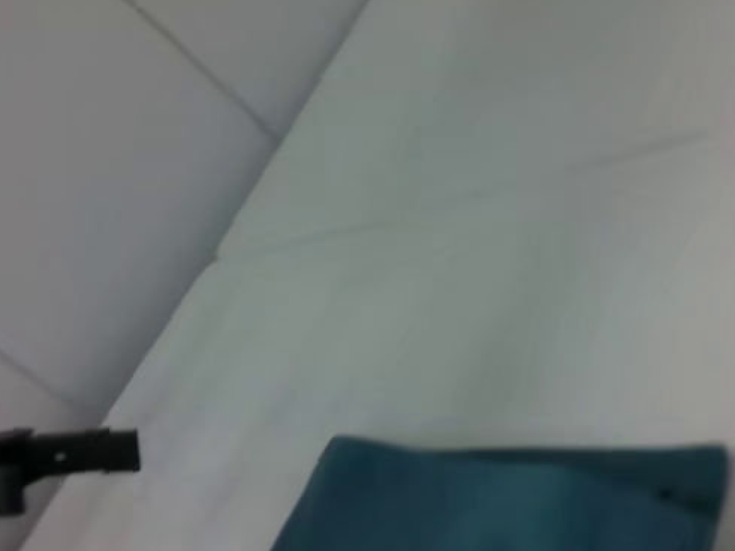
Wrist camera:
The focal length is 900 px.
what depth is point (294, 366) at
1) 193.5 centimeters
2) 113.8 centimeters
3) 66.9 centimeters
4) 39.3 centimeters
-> 3
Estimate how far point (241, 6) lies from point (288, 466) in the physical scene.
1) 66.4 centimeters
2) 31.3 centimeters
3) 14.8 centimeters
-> 1
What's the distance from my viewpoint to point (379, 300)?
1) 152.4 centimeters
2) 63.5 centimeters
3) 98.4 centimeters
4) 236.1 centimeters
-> 2
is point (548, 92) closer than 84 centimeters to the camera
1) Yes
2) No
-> 1
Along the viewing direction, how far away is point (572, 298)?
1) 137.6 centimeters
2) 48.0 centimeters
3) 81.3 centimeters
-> 2
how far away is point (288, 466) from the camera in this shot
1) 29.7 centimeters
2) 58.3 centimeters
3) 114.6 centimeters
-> 2
